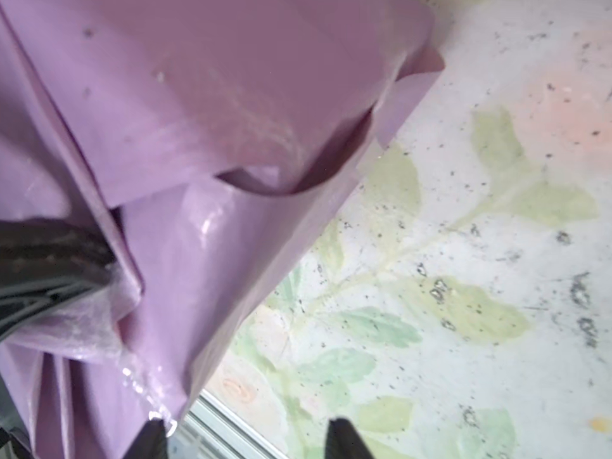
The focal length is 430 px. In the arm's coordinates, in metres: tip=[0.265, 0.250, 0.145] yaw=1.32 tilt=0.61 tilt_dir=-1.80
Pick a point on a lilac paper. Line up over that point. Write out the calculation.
Lilac paper: pixel (166, 125)
Going straight down, the gripper lands at: (408, 203)
Error right in the picture ≈ -0.019 m
Error up in the picture ≈ 0.064 m
Picture right, in the arm's axes = (cos(yaw), sin(yaw)) = (cos(1.32), sin(1.32)) = (0.248, 0.969)
Picture up, in the arm's axes = (-sin(yaw), cos(yaw)) = (-0.969, 0.248)
Move = error right · picture right + error up · picture up = -0.019 · (0.248, 0.969) + 0.064 · (-0.969, 0.248) = (-0.067, -0.003) m
Goal = tip + move = (0.265, 0.250) + (-0.067, -0.003) = (0.198, 0.247) m
Distance to move = √((-0.067)² + (-0.003)²) = 0.067 m
Lined up before the move (within 0.02 m)? 0.067 ≥ 0.02, so no
